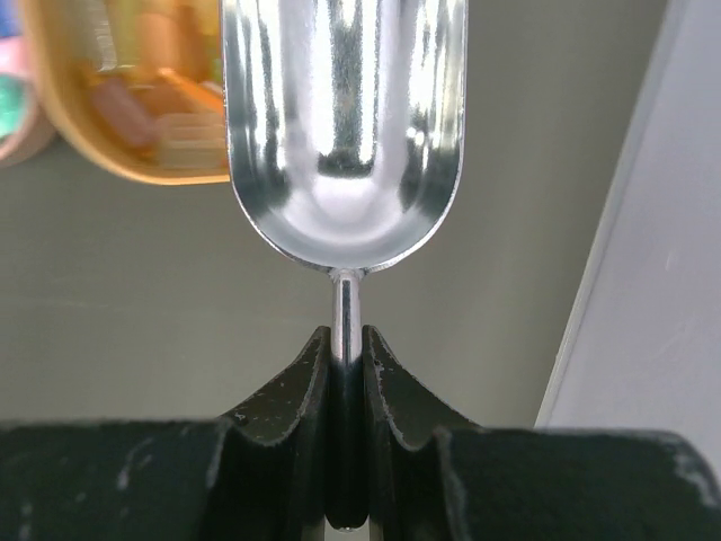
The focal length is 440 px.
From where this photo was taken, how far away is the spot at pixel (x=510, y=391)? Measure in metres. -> Maybe 0.298 metres.
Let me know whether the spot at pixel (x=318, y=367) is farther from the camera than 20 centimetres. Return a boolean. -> false
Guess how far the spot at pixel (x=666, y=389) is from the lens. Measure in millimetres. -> I'd say 279 millimetres.
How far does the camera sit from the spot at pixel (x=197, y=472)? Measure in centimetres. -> It's 3.2 centimetres away.
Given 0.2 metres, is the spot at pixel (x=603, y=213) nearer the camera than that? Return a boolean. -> false
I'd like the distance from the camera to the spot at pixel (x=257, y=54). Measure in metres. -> That's 0.101 metres.
